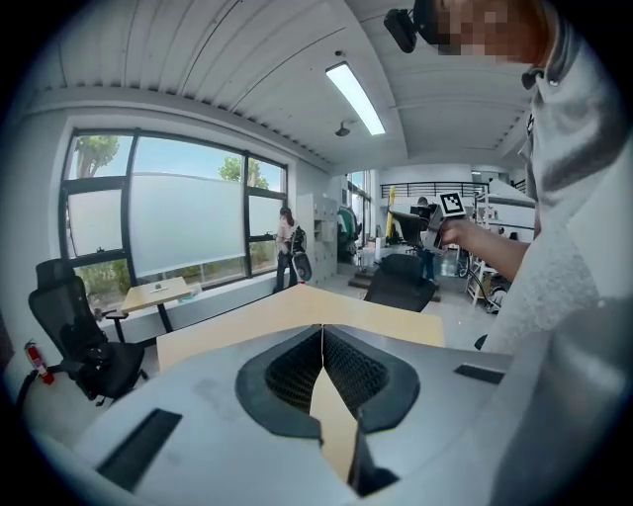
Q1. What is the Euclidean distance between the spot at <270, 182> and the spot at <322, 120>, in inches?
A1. My estimate is 58.5 inches.

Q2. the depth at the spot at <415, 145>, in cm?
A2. Roughly 226.2 centimeters.

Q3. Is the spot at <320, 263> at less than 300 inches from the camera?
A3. Yep

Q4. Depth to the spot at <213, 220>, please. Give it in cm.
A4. Roughly 193.6 centimeters.

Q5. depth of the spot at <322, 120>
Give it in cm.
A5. It's roughly 183.0 centimeters from the lens.

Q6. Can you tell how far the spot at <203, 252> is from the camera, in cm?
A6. Roughly 186.3 centimeters.

